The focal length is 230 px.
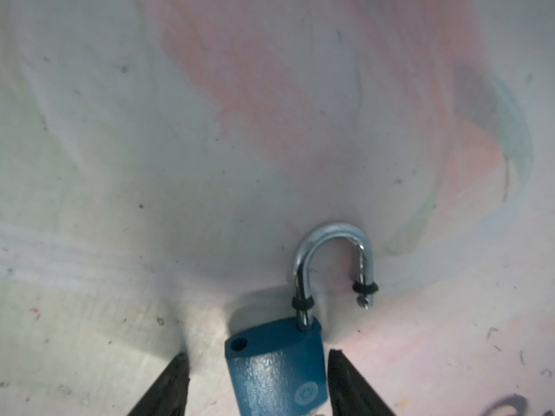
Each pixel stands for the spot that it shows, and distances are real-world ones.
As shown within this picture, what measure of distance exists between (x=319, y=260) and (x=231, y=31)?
0.253 feet

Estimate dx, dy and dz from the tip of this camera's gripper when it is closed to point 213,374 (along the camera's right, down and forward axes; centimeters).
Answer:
(-1.9, 0.9, 0.5)

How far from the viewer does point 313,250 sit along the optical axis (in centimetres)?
8.8

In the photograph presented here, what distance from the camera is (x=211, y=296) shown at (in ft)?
0.28

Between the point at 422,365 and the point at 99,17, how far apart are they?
0.588 feet

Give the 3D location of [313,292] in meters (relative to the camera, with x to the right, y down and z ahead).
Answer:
(0.014, 0.033, 0.095)

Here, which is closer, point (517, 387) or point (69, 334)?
point (69, 334)

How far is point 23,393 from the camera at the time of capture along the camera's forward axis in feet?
0.26

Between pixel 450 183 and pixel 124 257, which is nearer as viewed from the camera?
pixel 124 257

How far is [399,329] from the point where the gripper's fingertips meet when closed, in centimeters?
6.8

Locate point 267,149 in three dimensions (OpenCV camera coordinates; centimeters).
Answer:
(-0.4, -1.8, 8.0)

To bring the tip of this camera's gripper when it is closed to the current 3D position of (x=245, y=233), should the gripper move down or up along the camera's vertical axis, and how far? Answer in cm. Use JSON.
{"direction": "up", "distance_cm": 4.9}

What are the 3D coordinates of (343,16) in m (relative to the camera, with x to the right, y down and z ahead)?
(0.019, -0.053, 0.077)

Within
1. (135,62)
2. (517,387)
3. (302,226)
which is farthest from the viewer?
(517,387)

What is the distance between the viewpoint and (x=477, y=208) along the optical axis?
0.10m

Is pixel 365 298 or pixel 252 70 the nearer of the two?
pixel 252 70

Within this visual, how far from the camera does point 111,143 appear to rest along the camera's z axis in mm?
69

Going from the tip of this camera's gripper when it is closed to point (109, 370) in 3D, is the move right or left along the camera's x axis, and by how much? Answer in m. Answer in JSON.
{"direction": "left", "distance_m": 0.059}

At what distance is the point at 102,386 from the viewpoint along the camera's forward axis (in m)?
0.08

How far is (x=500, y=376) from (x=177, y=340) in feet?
0.56

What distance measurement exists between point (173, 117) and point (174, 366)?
79 mm

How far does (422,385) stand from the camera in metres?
0.12

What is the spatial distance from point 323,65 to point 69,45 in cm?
7.3

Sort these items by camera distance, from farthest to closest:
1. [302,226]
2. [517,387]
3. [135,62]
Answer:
[517,387], [302,226], [135,62]

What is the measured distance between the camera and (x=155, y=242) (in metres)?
0.08

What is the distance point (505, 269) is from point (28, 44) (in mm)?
190

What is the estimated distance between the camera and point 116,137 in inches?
2.72
